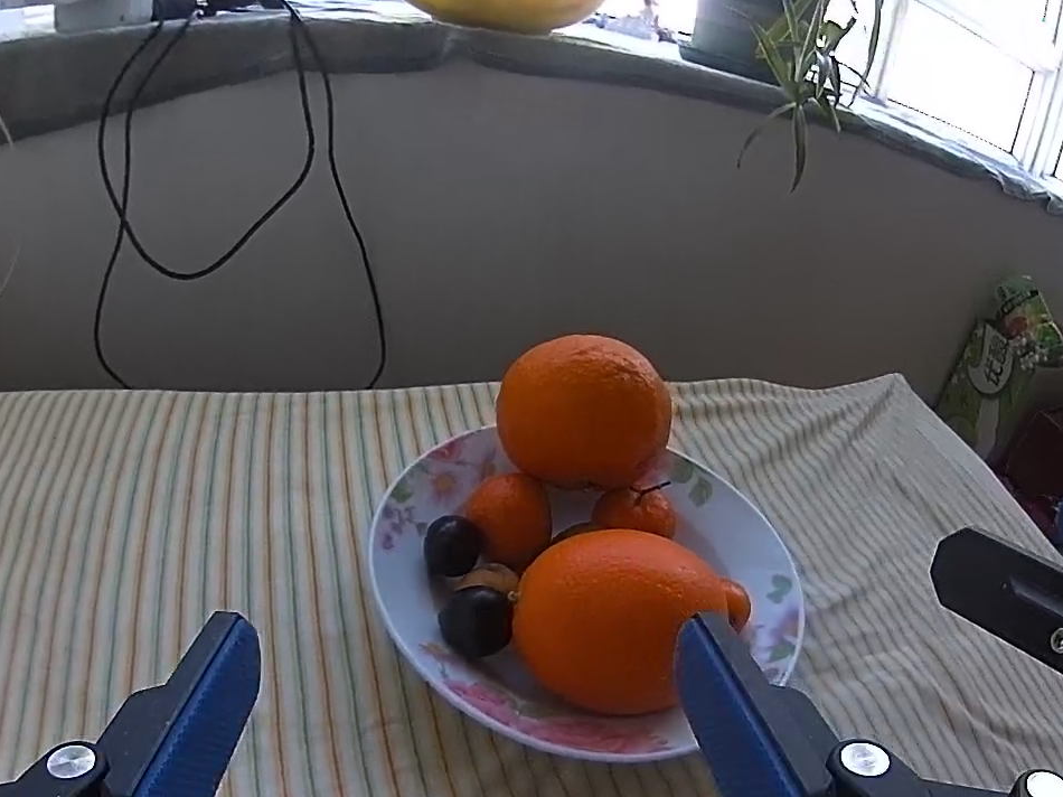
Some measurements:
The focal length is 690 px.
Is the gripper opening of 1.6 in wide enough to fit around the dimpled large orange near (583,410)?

no

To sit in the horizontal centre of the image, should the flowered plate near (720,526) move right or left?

left

